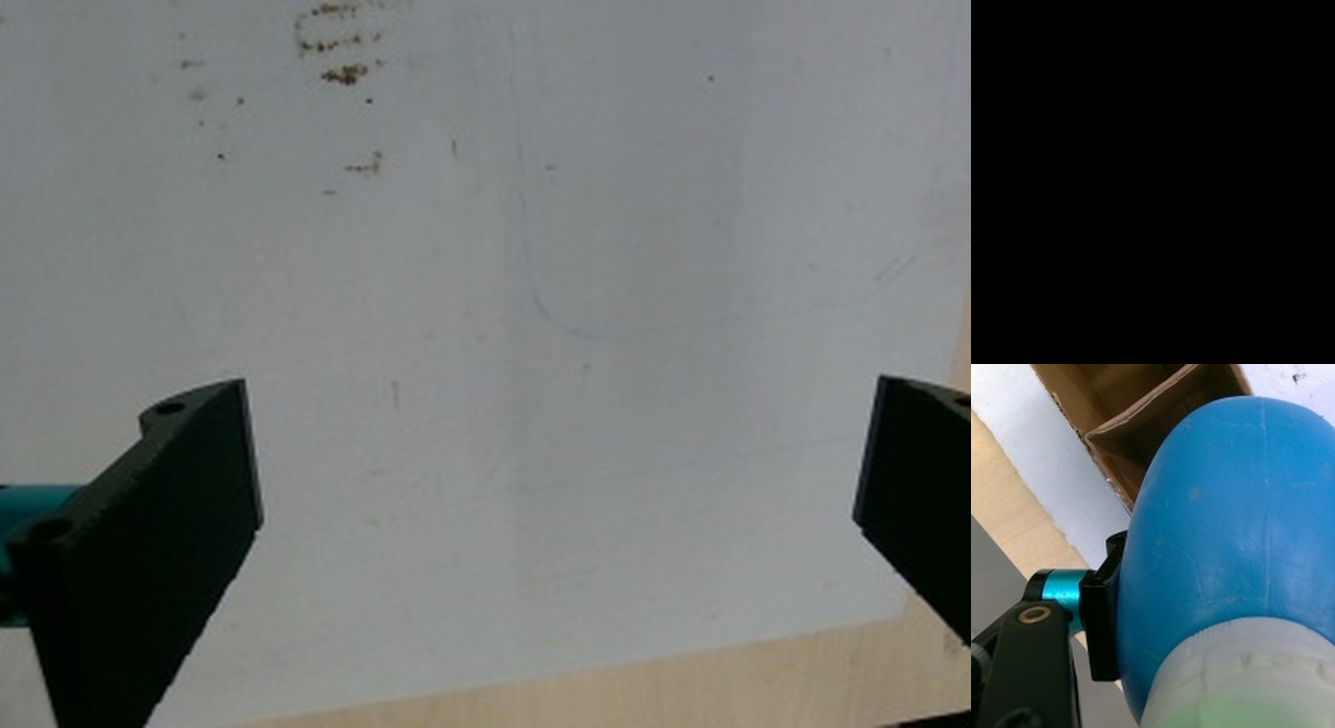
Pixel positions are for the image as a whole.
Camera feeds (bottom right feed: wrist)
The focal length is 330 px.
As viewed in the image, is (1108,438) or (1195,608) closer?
(1195,608)

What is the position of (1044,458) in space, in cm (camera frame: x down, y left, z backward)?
(-9.6, 11.8, -38.5)

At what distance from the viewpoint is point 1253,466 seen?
7.5cm

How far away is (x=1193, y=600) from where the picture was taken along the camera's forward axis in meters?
0.070

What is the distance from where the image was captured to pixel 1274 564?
0.068 meters

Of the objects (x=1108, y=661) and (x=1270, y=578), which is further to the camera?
(x=1108, y=661)

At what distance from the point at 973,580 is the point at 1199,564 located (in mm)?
1385

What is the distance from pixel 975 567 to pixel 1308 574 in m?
1.380

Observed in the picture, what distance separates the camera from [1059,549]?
1.381ft

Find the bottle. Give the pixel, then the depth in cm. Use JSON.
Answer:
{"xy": [1253, 516], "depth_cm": 7.1}

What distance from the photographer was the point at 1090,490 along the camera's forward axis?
38.8 centimetres

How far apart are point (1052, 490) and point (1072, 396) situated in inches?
7.04

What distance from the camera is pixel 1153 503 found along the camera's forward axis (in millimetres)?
82

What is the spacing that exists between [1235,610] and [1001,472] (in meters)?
0.400

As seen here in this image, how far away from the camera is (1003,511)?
0.421 meters

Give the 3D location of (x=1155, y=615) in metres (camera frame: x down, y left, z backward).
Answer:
(0.015, -0.001, -0.074)

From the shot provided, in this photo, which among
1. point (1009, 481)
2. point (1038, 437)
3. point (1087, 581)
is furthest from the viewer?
point (1009, 481)

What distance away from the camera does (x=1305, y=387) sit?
0.322 m
